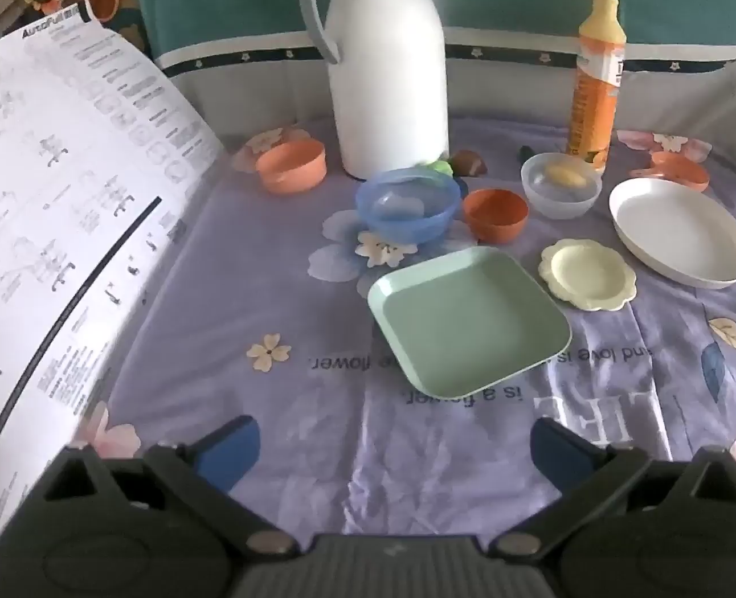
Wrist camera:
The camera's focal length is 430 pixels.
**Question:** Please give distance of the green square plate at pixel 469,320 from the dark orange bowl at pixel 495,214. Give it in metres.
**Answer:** 0.139 metres

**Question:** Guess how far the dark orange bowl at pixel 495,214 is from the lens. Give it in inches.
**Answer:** Looks like 16.6 inches.

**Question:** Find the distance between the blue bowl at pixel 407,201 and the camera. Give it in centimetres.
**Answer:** 47.1 centimetres, roughly.

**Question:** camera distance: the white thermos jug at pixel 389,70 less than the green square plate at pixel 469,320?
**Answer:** no

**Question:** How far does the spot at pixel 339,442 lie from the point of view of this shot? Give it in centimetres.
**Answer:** It's 28.7 centimetres away.

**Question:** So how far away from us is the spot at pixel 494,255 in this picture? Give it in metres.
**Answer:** About 0.390 metres from the camera.

